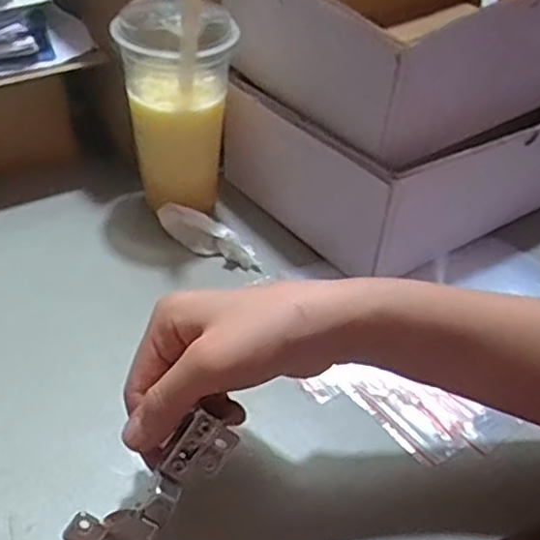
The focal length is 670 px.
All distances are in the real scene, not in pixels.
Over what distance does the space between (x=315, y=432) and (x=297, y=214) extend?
201 millimetres

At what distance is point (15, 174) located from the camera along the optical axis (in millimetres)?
638

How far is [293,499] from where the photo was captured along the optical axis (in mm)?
407

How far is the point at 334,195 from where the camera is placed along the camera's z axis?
0.519 m

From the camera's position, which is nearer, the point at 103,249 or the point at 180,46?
the point at 180,46

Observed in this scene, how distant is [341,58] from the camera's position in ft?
1.561

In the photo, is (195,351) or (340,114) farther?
(340,114)

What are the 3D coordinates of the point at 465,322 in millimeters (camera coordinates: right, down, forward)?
(100, 27, 344)

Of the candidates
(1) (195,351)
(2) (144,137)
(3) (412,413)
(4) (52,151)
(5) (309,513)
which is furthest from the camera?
(4) (52,151)

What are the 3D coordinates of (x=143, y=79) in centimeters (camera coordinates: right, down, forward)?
(-9.6, -14.4, 52.4)

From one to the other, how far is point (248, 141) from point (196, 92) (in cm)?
6.6

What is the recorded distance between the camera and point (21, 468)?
39.9cm

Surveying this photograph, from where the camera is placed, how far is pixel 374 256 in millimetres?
512

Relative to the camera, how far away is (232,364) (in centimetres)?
31.8

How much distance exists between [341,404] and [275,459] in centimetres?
6.4

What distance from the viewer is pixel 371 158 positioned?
0.484 m

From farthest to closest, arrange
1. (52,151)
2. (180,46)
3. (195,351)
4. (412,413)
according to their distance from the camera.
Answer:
(52,151)
(180,46)
(412,413)
(195,351)

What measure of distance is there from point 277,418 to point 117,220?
0.798ft

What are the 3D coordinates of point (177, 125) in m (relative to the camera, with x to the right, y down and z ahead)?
(-0.070, -0.109, 0.520)

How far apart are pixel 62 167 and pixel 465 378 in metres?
0.439

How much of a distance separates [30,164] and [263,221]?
0.229 metres

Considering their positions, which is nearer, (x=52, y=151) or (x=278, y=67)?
(x=278, y=67)

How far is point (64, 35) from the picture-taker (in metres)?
0.608
